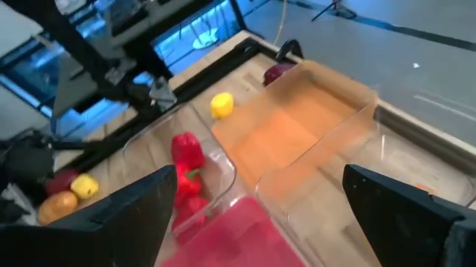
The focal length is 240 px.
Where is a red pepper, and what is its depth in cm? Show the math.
Pixel: (187, 153)
Opposite edges: (181, 134), (191, 169)
Size in the image = √((191 − 181)² + (169 − 134)²) = 36 px
Actual size ≈ 7.2 cm
Distance from the camera = focal length × actual size / size in the image = 240 × 7.2 / 36 = 48.0 cm
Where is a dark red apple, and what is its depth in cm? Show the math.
Pixel: (56, 185)
Opposite edges: (44, 186), (76, 177)
Size in the image = √((76 − 44)² + (186 − 177)²) = 33 px
Actual size ≈ 8.0 cm
Distance from the camera = focal length × actual size / size in the image = 240 × 8.0 / 33 = 58.2 cm
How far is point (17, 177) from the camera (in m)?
0.411
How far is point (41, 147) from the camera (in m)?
0.431
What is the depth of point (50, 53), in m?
2.650
